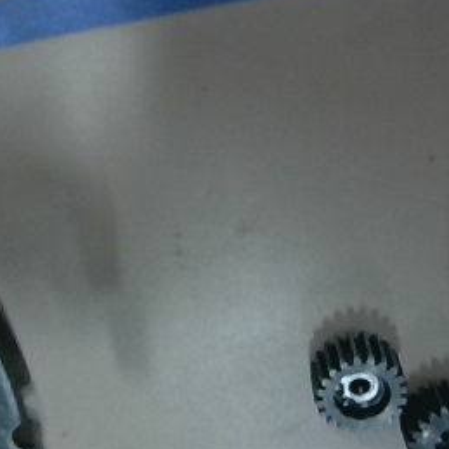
Operator: Estimate the small black bearing gear seen at <359, 389>'s real width, not how big it looks in the image. Answer in m. No need to be exact.
Robot: approximately 0.02m
Operator: Need depth of the small black bearing gear seen at <359, 389> from the camera. Answer in m. No need to be exact.
Robot: approximately 0.19m
